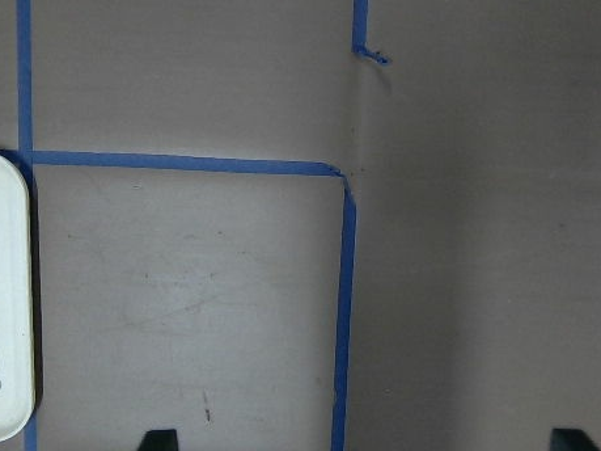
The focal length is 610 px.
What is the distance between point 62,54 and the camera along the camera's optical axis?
17.35 inches

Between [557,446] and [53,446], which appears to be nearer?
[557,446]

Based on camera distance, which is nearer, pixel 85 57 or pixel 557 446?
pixel 557 446

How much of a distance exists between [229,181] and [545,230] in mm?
237

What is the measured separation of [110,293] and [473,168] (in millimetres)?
286

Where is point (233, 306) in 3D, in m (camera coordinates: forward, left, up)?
(0.463, 0.050, -0.061)

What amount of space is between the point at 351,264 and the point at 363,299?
2.9 centimetres

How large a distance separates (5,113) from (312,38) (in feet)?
0.749

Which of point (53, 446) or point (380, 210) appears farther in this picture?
point (53, 446)

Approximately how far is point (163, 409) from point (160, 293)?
3.65 inches

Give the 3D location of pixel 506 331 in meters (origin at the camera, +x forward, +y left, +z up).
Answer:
(0.458, -0.157, -0.080)

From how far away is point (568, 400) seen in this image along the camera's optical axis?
46.5cm

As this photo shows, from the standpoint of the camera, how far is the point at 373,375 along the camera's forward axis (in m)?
0.467

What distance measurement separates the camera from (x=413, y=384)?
467 millimetres

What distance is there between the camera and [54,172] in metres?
0.453

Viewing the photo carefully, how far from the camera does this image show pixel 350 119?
0.440 meters

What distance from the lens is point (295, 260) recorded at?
45.6 centimetres

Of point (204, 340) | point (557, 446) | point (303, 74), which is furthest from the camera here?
point (204, 340)

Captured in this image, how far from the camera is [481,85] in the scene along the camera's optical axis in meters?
0.434

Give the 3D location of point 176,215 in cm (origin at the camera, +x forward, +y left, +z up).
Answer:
(45.4, 9.2, 0.7)

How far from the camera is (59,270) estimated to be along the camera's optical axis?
46.3 cm

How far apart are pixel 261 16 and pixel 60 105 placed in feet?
0.520

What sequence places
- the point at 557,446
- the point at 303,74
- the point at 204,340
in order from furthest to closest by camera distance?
1. the point at 204,340
2. the point at 303,74
3. the point at 557,446
